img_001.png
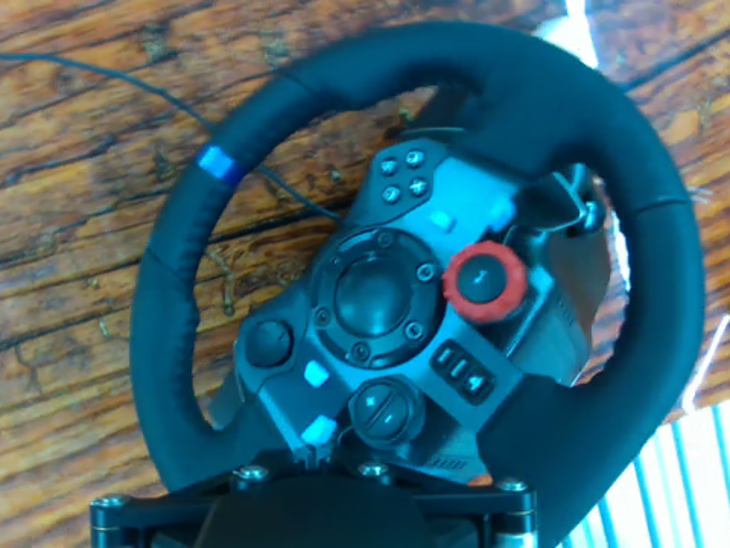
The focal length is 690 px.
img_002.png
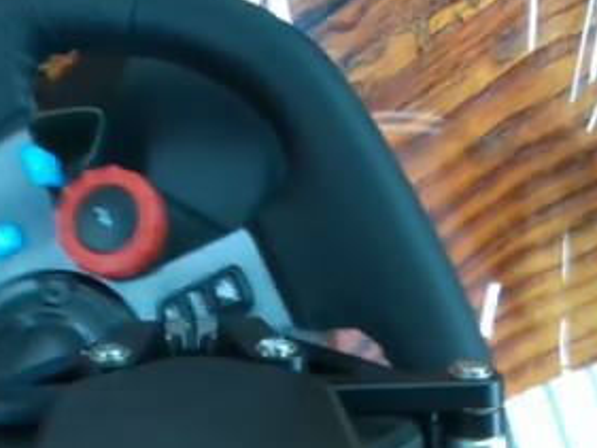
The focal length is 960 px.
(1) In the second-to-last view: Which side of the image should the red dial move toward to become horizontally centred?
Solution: Left
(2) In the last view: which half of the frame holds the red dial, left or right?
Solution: Left
